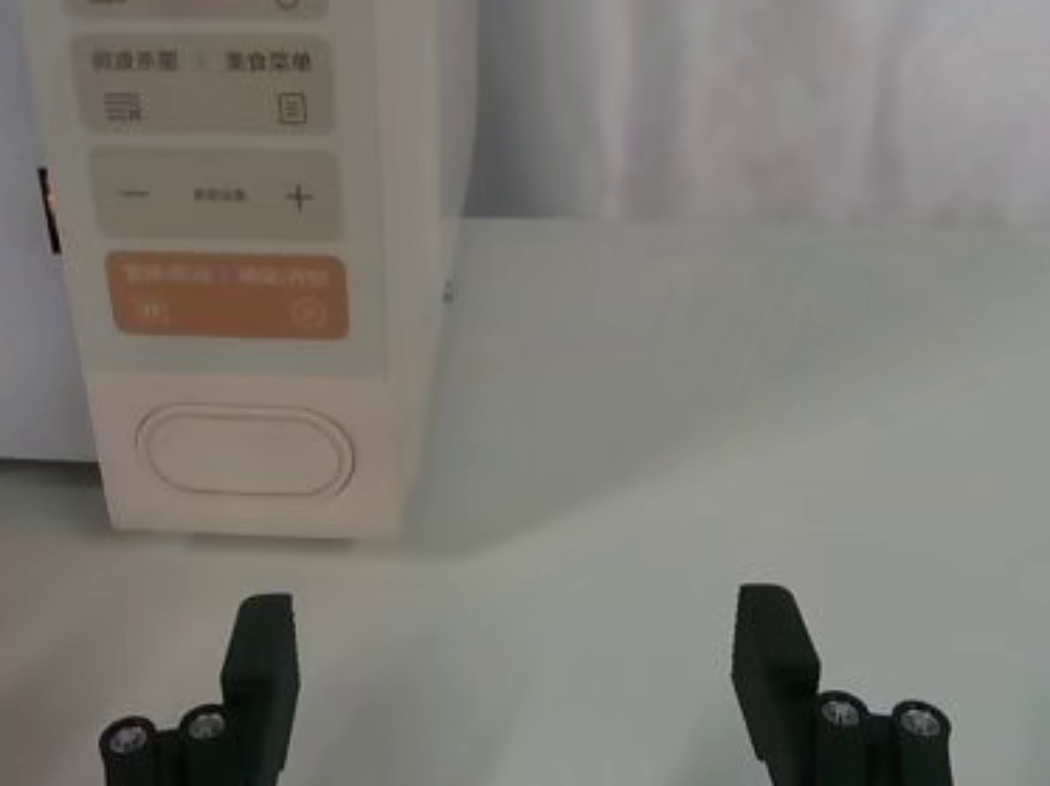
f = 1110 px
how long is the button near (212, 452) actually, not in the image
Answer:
0.057 m
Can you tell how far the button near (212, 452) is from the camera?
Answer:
0.292 m
